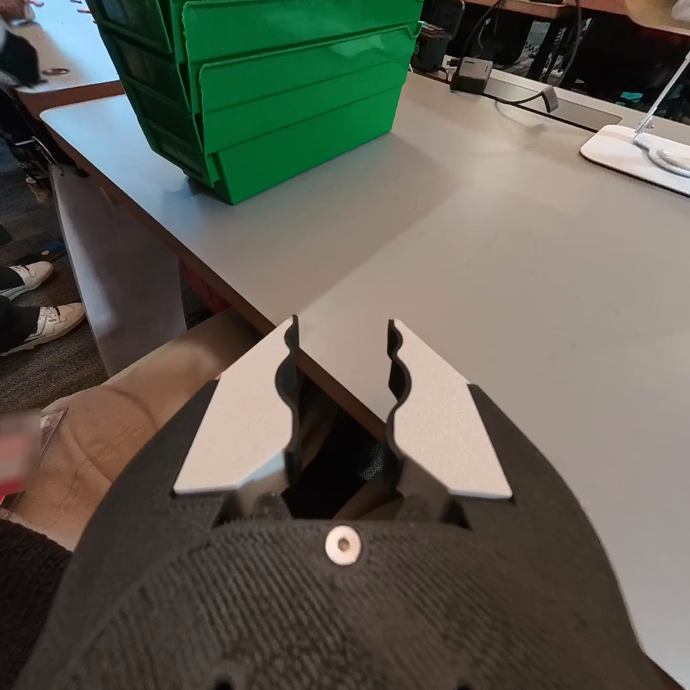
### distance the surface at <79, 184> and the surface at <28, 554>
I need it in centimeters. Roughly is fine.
57 centimeters

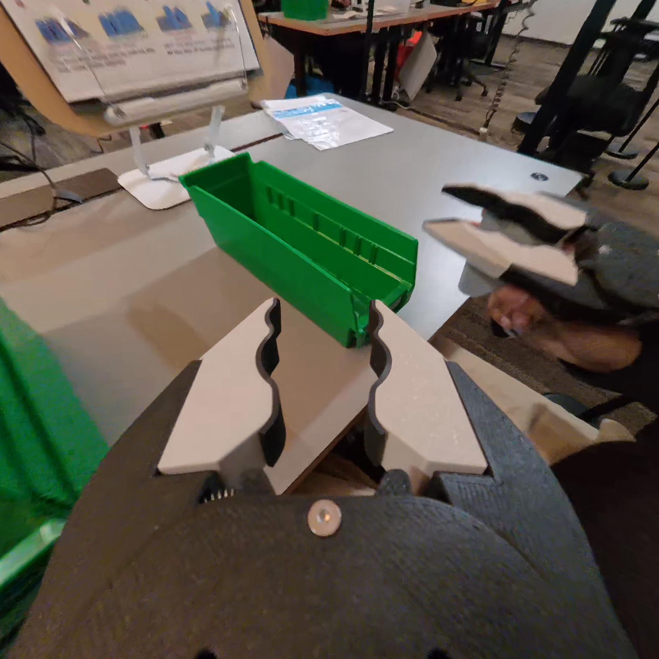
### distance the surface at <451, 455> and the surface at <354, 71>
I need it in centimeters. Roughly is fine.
329 centimeters

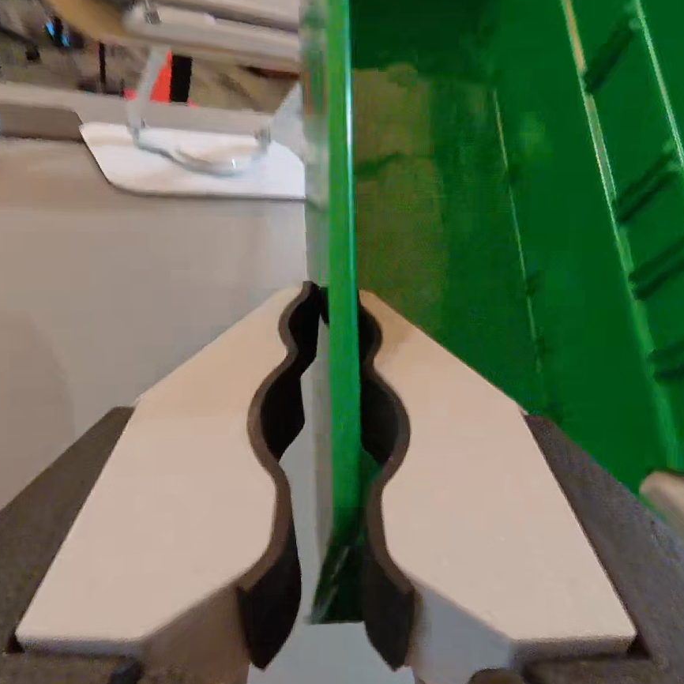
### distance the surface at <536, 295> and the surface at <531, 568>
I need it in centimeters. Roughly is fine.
17 centimeters

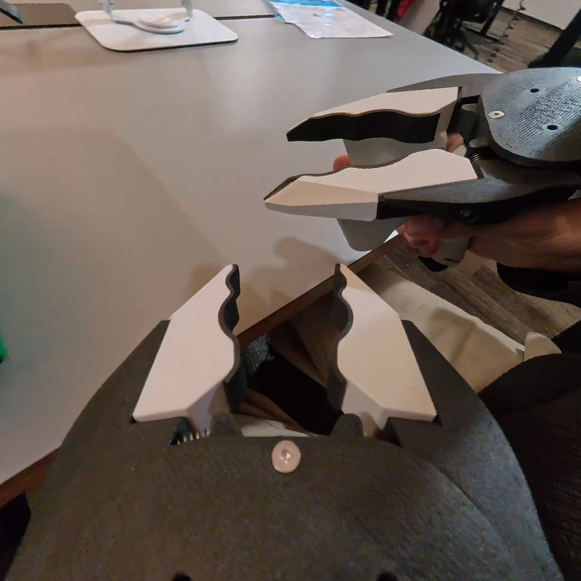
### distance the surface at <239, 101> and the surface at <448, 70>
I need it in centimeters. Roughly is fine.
46 centimeters

